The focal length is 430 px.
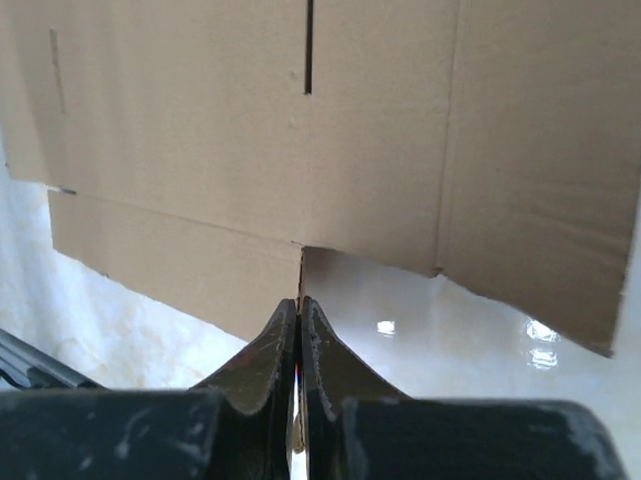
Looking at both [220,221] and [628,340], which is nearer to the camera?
[628,340]

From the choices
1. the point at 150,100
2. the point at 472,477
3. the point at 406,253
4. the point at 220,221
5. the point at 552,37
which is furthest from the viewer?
the point at 150,100

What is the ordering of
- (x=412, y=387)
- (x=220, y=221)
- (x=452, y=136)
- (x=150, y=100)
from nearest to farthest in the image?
(x=452, y=136), (x=412, y=387), (x=220, y=221), (x=150, y=100)

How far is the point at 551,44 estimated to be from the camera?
0.407 ft

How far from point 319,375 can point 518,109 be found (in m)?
0.10

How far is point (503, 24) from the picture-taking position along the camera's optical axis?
0.427 feet

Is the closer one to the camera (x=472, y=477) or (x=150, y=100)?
(x=472, y=477)

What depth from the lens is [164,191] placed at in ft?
0.86

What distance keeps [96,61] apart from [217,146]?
0.14 m

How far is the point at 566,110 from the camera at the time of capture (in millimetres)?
125

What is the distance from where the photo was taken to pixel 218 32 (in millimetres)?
208

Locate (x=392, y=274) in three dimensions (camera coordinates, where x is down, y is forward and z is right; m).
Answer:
(0.015, 0.190, 0.032)

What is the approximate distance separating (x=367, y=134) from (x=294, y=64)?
4.7 centimetres

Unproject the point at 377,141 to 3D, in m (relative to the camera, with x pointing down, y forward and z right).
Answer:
(-0.037, 0.166, 0.022)

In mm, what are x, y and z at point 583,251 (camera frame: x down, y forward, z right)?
(4, 130, 79)

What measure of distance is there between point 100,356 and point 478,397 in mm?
382

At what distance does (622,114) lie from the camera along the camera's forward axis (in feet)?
0.39

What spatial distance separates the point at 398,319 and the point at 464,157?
0.263 ft

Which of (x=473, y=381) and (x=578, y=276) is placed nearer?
(x=578, y=276)

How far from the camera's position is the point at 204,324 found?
11.50 inches

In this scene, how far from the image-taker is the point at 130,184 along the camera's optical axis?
0.29 m

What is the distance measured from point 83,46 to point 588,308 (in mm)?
334

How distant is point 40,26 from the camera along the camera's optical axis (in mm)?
331
